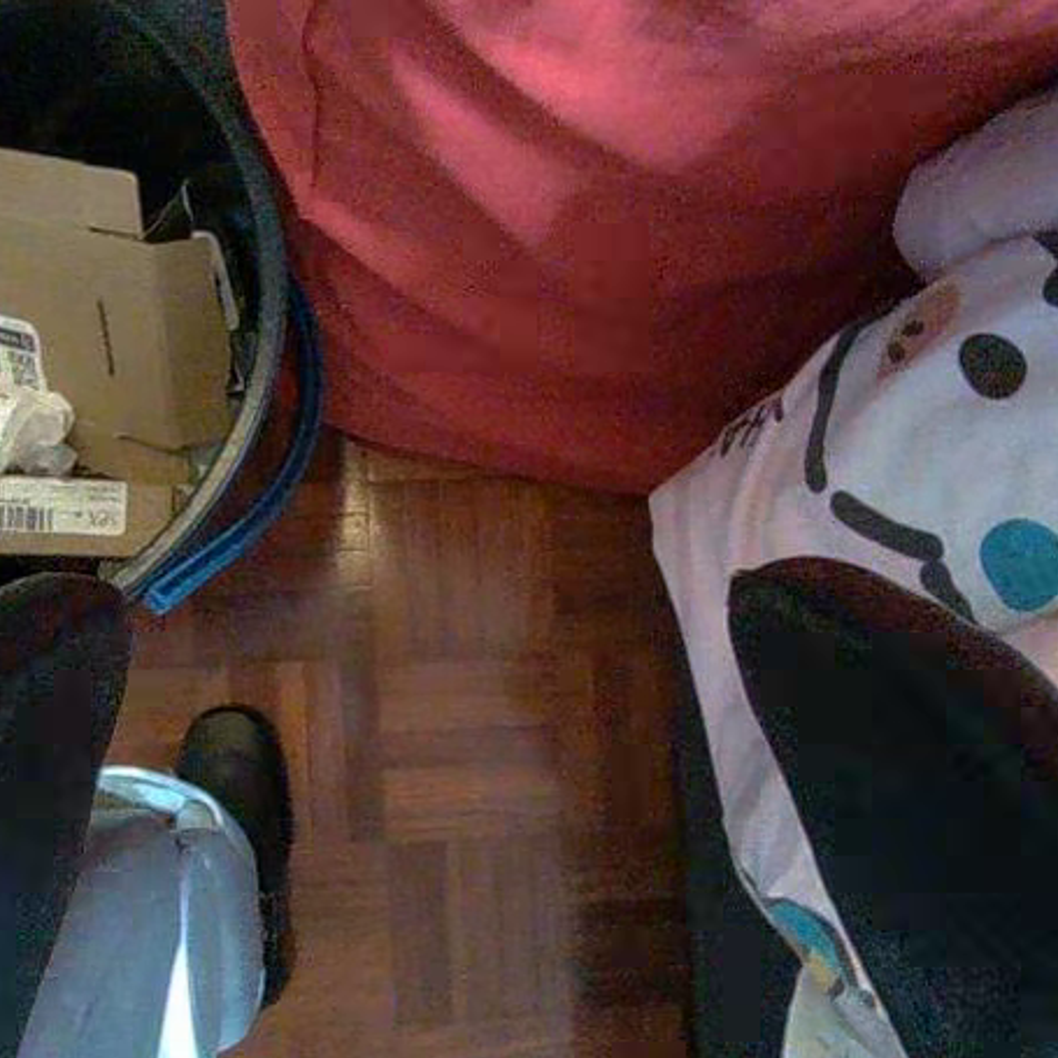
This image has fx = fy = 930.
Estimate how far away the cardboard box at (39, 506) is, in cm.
46.5
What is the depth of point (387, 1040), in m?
0.614
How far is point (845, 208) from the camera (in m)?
0.348
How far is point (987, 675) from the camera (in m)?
0.070
